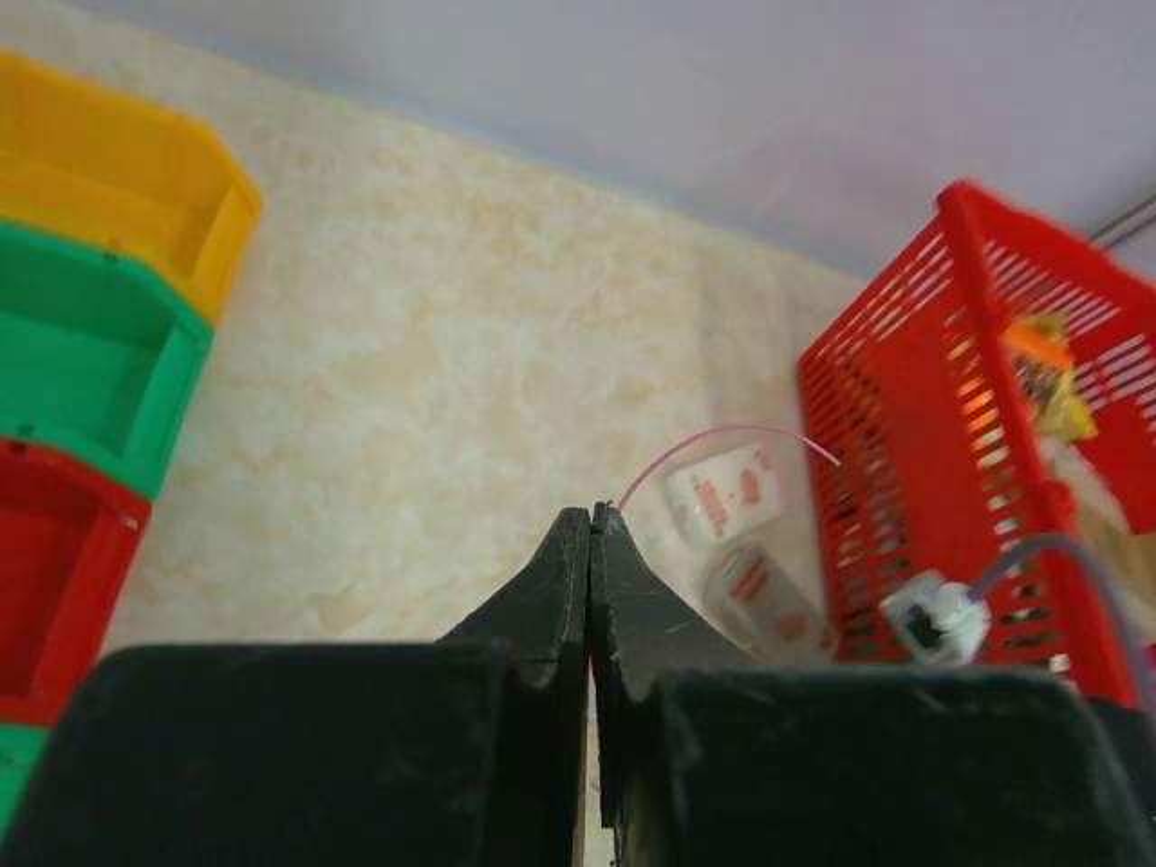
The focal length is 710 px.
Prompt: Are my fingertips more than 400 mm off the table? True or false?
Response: False.

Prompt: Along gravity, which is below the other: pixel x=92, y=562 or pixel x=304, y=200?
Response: Pixel x=304, y=200.

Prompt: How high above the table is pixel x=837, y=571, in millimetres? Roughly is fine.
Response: 21 mm.

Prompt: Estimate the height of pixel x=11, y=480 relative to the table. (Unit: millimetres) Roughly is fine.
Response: 47 mm.

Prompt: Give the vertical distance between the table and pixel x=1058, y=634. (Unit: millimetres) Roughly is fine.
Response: 212 mm.

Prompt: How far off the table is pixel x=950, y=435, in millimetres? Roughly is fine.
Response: 172 mm.

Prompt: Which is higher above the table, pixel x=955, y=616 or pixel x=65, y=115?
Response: Pixel x=955, y=616.

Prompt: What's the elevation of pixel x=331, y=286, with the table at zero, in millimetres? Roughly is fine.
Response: 0 mm.

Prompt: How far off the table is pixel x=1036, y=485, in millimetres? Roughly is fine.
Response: 230 mm.

